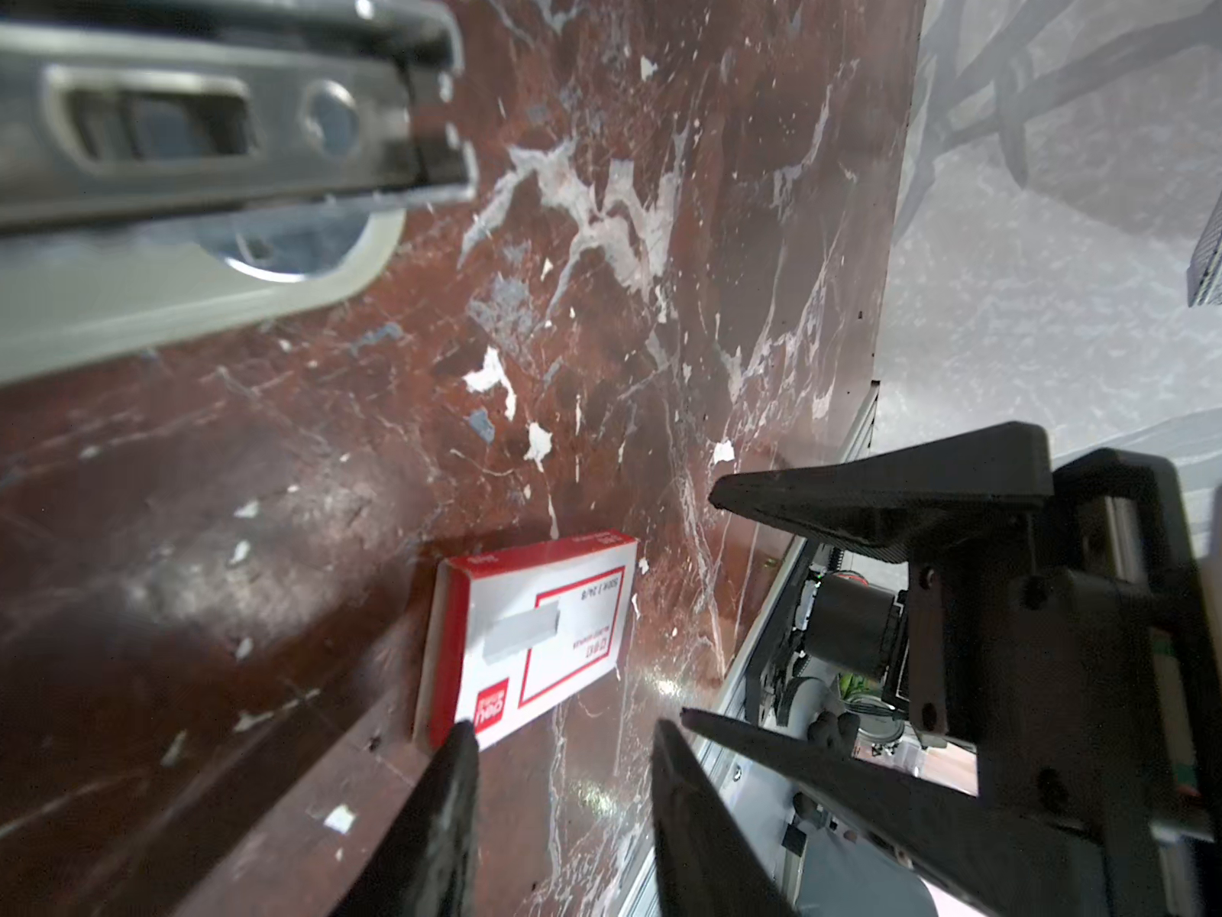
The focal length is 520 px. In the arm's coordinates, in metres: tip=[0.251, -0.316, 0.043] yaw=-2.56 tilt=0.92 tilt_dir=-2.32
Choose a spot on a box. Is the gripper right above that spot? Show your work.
Box: at (528, 616)
Spot straight below the gripper: (473, 698)
Gap right in the image ≈ 0.018 m
Gap up in the image ≈ 0.010 m
Image right, in the arm's axes = (cos(yaw), sin(yaw)) = (cos(-2.56), sin(-2.56)) = (-0.836, -0.549)
Image up, in the arm's axes = (-sin(yaw), cos(yaw)) = (0.549, -0.836)
Move = gap right × image right + gap up × image up = 0.018 × (-0.836, -0.549) + 0.010 × (0.549, -0.836) = (-0.010, -0.018) m
Goal = tip + move = (0.251, -0.316) + (-0.010, -0.018) = (0.241, -0.334) m
Length of the move = √((-0.010)² + (-0.018)²) = 0.021 m
Lined up (within 0.02 m)? 0.021 ≥ 0.02, so no
